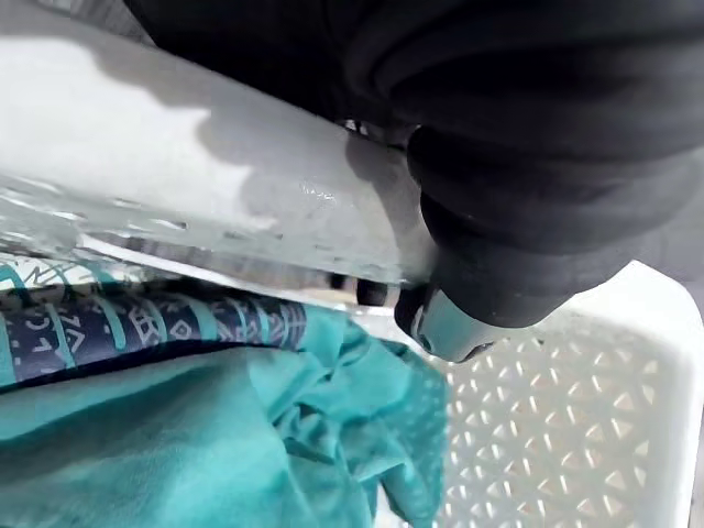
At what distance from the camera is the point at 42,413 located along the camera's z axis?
85mm

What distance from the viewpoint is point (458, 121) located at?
52mm

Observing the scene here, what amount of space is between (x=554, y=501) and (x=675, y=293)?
103 mm

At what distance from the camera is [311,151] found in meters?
0.067

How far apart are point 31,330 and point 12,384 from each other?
0.050ft

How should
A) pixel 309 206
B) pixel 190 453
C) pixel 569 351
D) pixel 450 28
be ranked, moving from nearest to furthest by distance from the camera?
1. pixel 450 28
2. pixel 309 206
3. pixel 190 453
4. pixel 569 351

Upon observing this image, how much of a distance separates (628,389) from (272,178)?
0.147 metres

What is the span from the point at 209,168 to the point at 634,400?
15.9 centimetres

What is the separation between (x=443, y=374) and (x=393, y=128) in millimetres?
143

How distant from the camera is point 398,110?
6.2 centimetres

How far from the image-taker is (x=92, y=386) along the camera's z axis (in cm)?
9.2

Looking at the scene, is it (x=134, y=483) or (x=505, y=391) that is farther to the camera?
(x=505, y=391)

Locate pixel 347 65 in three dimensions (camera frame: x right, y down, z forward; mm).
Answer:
(-2, -39, 62)

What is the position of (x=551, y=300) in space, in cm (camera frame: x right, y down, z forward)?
(3.8, 0.5, 6.6)

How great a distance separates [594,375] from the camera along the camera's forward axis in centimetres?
13.4

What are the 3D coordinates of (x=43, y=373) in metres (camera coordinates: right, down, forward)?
(-0.085, 0.026, 0.089)

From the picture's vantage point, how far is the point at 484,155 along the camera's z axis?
53 mm

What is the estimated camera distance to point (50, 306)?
3.67 inches

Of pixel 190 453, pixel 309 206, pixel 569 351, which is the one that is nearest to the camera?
pixel 309 206

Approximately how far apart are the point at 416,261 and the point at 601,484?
13.1 cm

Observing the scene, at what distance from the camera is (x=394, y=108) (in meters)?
0.062

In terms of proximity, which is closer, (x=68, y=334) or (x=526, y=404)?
(x=68, y=334)

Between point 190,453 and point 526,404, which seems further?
point 526,404
